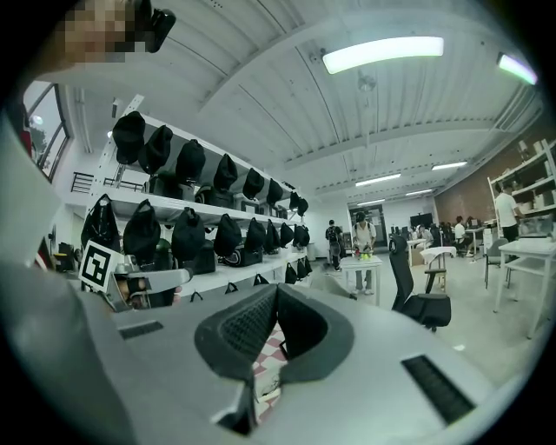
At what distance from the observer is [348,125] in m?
1.674

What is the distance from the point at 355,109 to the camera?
136.0 cm

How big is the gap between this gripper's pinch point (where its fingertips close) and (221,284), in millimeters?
721

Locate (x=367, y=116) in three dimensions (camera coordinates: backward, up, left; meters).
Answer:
(-1.438, 1.561, -1.353)

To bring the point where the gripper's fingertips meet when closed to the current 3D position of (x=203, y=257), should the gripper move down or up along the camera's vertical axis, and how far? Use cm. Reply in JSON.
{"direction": "down", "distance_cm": 20.1}

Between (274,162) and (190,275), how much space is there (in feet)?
9.351

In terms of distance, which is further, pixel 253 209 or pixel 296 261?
pixel 296 261

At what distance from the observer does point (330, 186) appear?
4.054 m

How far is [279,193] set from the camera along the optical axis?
3.957ft

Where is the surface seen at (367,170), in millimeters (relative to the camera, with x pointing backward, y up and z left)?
(-3058, 1358, -2486)

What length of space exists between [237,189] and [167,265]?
3.035 ft

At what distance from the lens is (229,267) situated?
101.4 cm

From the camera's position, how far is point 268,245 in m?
1.055

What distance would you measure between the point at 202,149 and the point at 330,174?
11.193ft

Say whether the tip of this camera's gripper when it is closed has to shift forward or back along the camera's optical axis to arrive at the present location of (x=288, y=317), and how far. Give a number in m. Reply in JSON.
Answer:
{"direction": "back", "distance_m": 0.018}

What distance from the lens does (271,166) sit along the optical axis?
106.89 inches

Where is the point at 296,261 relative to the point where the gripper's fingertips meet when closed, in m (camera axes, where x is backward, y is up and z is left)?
(-1.435, -0.446, -0.241)

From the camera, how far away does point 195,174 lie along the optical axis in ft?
2.020

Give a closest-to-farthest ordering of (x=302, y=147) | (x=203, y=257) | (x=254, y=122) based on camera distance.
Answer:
(x=203, y=257) → (x=254, y=122) → (x=302, y=147)

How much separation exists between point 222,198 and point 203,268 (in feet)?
1.766

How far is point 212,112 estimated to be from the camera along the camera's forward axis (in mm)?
1329

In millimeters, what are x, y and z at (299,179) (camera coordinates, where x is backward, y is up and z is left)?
(-3564, 1145, -615)

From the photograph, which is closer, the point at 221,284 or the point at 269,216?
the point at 221,284

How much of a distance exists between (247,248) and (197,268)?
0.360 m

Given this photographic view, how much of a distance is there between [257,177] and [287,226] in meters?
0.566

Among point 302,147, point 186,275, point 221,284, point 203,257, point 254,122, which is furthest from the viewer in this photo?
point 302,147

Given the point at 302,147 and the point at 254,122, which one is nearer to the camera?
the point at 254,122
